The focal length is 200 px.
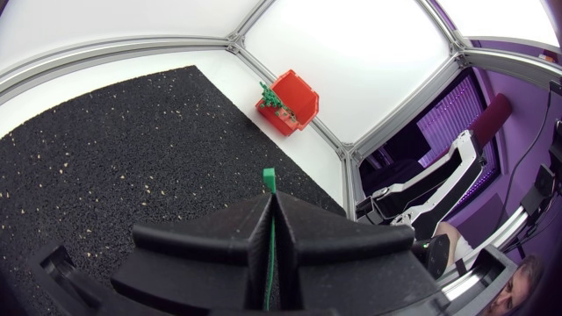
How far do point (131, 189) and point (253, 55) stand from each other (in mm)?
741

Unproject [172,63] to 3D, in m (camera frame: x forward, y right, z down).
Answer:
(0.428, -0.252, -0.201)

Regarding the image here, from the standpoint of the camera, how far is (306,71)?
766 millimetres

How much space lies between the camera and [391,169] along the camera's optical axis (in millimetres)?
995

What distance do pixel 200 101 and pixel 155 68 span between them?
140 mm

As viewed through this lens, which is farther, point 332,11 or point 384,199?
point 332,11

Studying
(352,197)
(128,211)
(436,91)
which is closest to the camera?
(128,211)

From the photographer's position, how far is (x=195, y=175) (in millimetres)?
280

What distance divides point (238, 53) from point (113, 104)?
2.078 feet

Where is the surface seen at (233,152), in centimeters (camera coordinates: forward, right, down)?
(37.1, -7.5, 1.7)

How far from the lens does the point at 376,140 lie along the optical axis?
0.772 metres

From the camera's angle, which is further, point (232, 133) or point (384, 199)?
point (384, 199)

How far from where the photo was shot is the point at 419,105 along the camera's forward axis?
2.156ft

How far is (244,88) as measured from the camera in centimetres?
61.6

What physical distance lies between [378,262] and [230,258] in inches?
1.28

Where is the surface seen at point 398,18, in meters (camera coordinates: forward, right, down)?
(0.564, 0.503, -0.498)

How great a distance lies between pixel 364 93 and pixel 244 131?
0.559 m

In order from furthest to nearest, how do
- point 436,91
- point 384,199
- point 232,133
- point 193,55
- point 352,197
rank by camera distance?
point 436,91
point 352,197
point 193,55
point 384,199
point 232,133

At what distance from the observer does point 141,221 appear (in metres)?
0.180

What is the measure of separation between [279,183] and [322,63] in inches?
21.63

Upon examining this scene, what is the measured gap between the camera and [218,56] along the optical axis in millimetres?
645

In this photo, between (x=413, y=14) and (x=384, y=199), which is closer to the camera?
(x=384, y=199)

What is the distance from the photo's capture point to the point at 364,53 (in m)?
0.670
